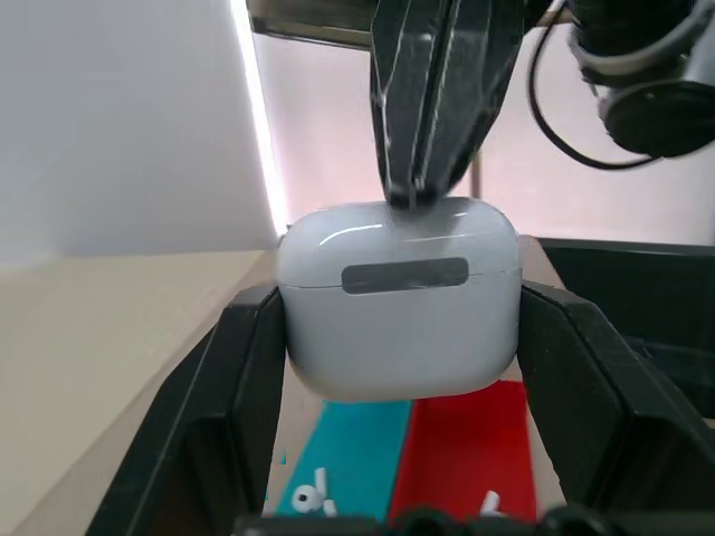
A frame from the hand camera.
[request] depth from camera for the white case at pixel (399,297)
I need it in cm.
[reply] 9 centimeters
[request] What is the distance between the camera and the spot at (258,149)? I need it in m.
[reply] 1.01 meters
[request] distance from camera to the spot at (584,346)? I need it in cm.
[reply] 7 centimeters
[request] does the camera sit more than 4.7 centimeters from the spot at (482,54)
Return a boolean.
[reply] true
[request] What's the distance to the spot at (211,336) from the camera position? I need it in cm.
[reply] 8 centimeters
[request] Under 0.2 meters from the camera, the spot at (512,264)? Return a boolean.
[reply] true
